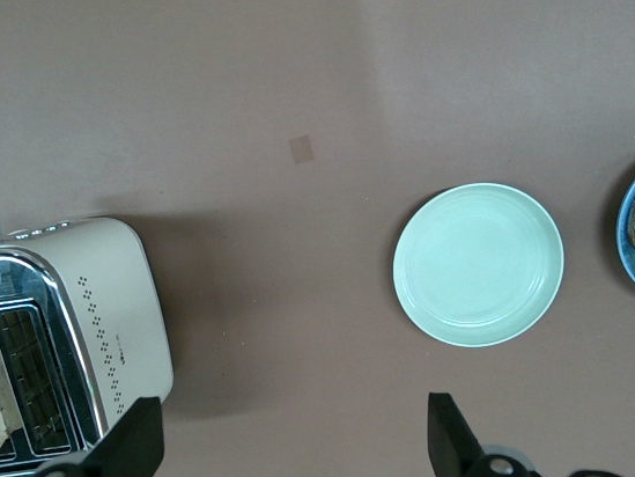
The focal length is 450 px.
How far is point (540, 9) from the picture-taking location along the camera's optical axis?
18.89 inches

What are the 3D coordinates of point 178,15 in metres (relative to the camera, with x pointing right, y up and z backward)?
(-0.155, 0.249, -0.499)

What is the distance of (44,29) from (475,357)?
0.646 metres

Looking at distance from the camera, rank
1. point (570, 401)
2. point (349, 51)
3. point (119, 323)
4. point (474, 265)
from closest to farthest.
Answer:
point (119, 323)
point (349, 51)
point (474, 265)
point (570, 401)

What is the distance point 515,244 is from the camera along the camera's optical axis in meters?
0.529

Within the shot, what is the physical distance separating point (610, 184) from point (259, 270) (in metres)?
0.429

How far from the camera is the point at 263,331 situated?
57.5cm

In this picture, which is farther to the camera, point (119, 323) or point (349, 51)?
point (349, 51)

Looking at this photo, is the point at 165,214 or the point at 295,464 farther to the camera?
the point at 295,464

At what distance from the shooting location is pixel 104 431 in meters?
0.413

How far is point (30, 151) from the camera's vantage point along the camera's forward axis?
539mm

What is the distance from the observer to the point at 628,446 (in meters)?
0.583

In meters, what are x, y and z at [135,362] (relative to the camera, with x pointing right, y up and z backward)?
(-0.192, -0.132, -0.477)

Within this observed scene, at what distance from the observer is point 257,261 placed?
0.555m

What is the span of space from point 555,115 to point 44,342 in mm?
569

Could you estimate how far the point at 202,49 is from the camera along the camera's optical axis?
0.505 m

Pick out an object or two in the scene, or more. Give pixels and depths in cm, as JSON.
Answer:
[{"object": "beige toaster", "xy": [50, 345], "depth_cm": 39.1}]

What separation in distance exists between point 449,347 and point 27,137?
57.7cm
